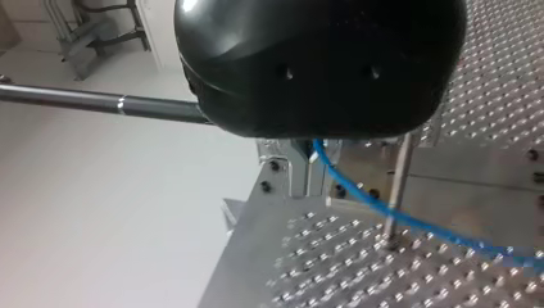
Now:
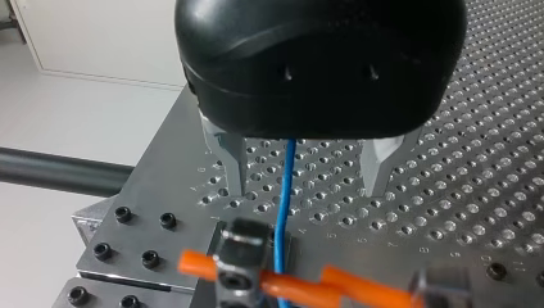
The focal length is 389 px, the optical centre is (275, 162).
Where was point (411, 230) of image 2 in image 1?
[475, 134]
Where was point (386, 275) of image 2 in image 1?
[456, 157]
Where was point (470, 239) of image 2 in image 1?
[517, 139]
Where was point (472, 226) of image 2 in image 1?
[520, 132]
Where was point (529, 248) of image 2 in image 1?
out of view
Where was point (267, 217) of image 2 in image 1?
hidden
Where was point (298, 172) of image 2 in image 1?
hidden
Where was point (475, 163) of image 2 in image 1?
[528, 96]
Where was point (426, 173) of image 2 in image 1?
[489, 103]
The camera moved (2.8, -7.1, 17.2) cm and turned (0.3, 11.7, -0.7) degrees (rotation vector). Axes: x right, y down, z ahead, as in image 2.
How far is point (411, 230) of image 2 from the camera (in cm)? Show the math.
Match in image 1: (475, 134)
Lens distortion: small
Without the rotation = (475, 134) rotated by (-0.3, -11.7, 0.7) degrees = (383, 140)
Parallax in y = 140 − 230 = -90 px
Pixels from centre = 140 − 162 = -22 px
Depth = (focal length × move down − pixels from centre × move ahead) / parallax = (389 × (-7.1) − (-22) × 17.2) / (-90) = (-2761.9 − (-378.4)) / (-90) = -2383.5 / (-90) = 26.5 cm
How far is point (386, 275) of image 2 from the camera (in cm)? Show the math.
Match in image 1: (456, 157)
Lens distortion: small
Without the rotation = (456, 157) rotated by (-0.3, -11.7, 0.7) degrees = (367, 161)
Parallax in y = 161 − 275 = -114 px
Pixels from centre = 161 − 162 = -1 px
Depth = (focal length × move down − pixels from centre × move ahead) / parallax = (389 × (-7.1) − (-1) × 17.2) / (-114) = (-2761.9 − (-17.2)) / (-114) = -2744.7 / (-114) = 24.1 cm
